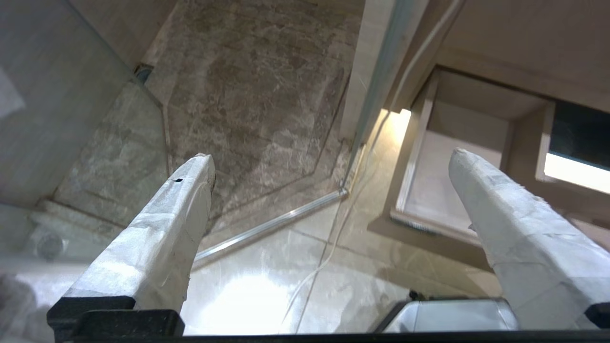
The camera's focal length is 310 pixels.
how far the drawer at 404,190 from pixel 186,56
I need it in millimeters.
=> 879 mm
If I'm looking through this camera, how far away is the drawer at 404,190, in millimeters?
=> 603 mm
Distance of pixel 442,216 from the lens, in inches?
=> 27.7 in
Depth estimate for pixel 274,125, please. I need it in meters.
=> 0.998 m
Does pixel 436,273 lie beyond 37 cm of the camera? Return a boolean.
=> true
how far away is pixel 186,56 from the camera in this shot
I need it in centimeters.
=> 106.7 cm
